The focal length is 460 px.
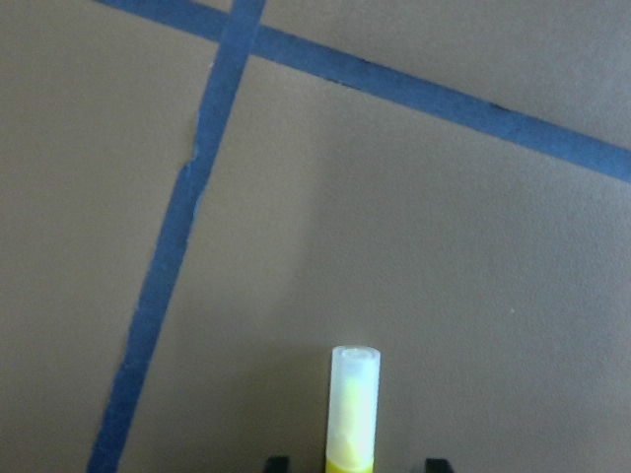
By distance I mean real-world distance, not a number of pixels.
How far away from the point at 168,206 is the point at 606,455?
0.176m

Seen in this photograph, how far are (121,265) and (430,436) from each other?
0.396 feet

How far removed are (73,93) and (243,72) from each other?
5.6 centimetres

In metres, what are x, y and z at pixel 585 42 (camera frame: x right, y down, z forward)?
(0.090, -0.065, 0.153)

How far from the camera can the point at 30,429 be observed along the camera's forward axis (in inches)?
6.09

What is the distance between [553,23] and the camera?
152mm

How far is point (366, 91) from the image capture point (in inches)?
5.98

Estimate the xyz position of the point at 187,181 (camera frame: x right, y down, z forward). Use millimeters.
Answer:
(-43, -18, 152)

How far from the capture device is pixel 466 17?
152 millimetres

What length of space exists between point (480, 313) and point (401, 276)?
30 mm

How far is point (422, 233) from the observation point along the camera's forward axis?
155 mm

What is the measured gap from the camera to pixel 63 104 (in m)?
0.150

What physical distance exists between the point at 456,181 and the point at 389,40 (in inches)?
2.05

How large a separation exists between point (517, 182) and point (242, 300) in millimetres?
101

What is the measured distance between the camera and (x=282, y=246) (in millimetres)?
154

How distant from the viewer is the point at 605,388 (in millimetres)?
159

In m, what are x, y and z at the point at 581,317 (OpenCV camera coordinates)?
(0.092, 0.029, 0.158)

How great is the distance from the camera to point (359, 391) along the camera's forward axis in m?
0.150
